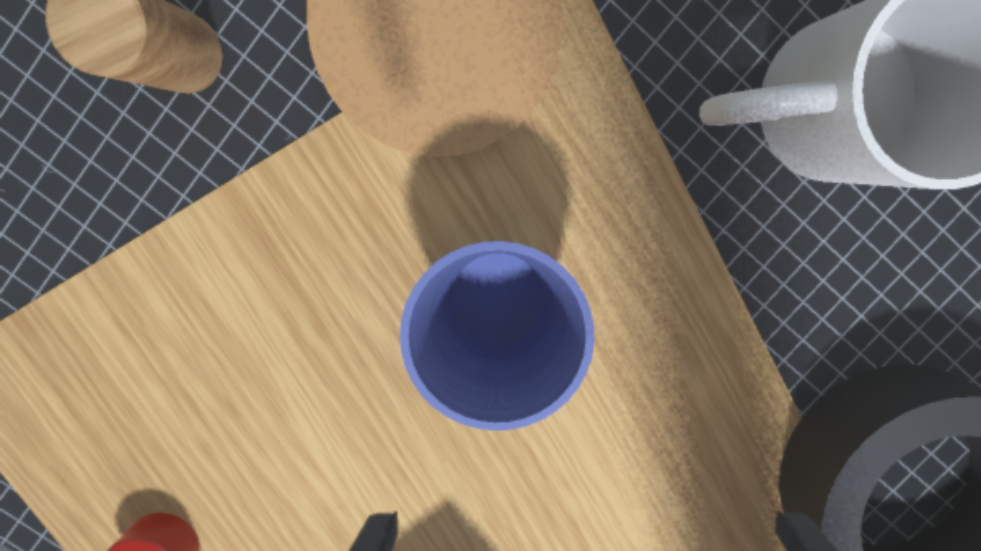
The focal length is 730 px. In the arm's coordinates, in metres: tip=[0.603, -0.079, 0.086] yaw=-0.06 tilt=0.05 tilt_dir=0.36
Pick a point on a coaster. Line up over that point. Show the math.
Coaster: pixel (434, 43)
Spot straight below the gripper: (546, 353)
Offset right in the image: about -0.043 m
Offset up in the image: about 0.122 m
Image right, in the arm's axes = (cos(yaw), sin(yaw)) = (cos(-0.06), sin(-0.06)) = (0.998, -0.060)
Image up, in the arm's axes = (-sin(yaw), cos(yaw)) = (0.060, 0.998)
Move = offset right * image right + offset up * image up = -0.043 * (0.998, -0.060) + 0.122 * (0.060, 0.998) = (-0.036, 0.124) m
Goal = tip + move = (0.603, -0.079) + (-0.036, 0.124) = (0.567, 0.045) m
Distance to move = sqrt((-0.036)^2 + 0.124^2) = 0.129 m
Lined up already (within 0.02 m)? 0.129 >= 0.02, so no
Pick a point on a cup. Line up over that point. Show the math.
Cup: pixel (497, 336)
Spot straight below the gripper: (546, 353)
Offset right in the image: about -0.020 m
Offset up in the image: about 0.000 m
Image right, in the arm's axes = (cos(yaw), sin(yaw)) = (cos(-0.06), sin(-0.06)) = (0.998, -0.060)
Image up, in the arm's axes = (-sin(yaw), cos(yaw)) = (0.060, 0.998)
Move = offset right * image right + offset up * image up = -0.020 * (0.998, -0.060) + 0.000 * (0.060, 0.998) = (-0.020, 0.001) m
Goal = tip + move = (0.603, -0.079) + (-0.020, 0.001) = (0.583, -0.078) m
Distance to move = sqrt((-0.020)^2 + 0.001^2) = 0.02002 m
Lined up already (within 0.02 m)? 0.02002 >= 0.02, so no
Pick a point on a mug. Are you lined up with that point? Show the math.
Mug: pixel (918, 85)
Spot straight below the gripper: (546, 353)
Offset right in the image: about 0.155 m
Offset up in the image: about 0.103 m
Image right, in the arm's axes = (cos(yaw), sin(yaw)) = (cos(-0.06), sin(-0.06)) = (0.998, -0.060)
Image up, in the arm's axes = (-sin(yaw), cos(yaw)) = (0.060, 0.998)
Move = offset right * image right + offset up * image up = 0.155 * (0.998, -0.060) + 0.103 * (0.060, 0.998) = (0.161, 0.093) m
Goal = tip + move = (0.603, -0.079) + (0.161, 0.093) = (0.764, 0.014) m
Distance to move = sqrt(0.161^2 + 0.093^2) = 0.186 m
Lined up (within 0.02 m)? 0.186 >= 0.02, so no
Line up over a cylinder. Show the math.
Cylinder: pixel (131, 35)
Spot straight below the gripper: (546, 353)
Offset right in the image: about -0.134 m
Offset up in the image: about 0.115 m
Image right, in the arm's axes = (cos(yaw), sin(yaw)) = (cos(-0.06), sin(-0.06)) = (0.998, -0.060)
Image up, in the arm's axes = (-sin(yaw), cos(yaw)) = (0.060, 0.998)
Move = offset right * image right + offset up * image up = -0.134 * (0.998, -0.060) + 0.115 * (0.060, 0.998) = (-0.127, 0.123) m
Goal = tip + move = (0.603, -0.079) + (-0.127, 0.123) = (0.476, 0.044) m
Distance to move = sqrt((-0.127)^2 + 0.123^2) = 0.177 m
Lined up already (within 0.02 m)? 0.177 >= 0.02, so no
